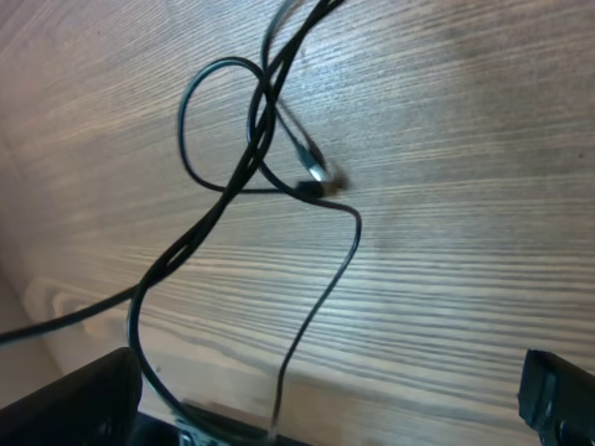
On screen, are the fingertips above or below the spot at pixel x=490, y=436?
Above.

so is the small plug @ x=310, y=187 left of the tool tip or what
Yes.

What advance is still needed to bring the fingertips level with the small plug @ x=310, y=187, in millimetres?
198

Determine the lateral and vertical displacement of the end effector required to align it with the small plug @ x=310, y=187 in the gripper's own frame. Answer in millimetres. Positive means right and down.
-20, 25

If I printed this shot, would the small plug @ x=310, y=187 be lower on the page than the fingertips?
No.

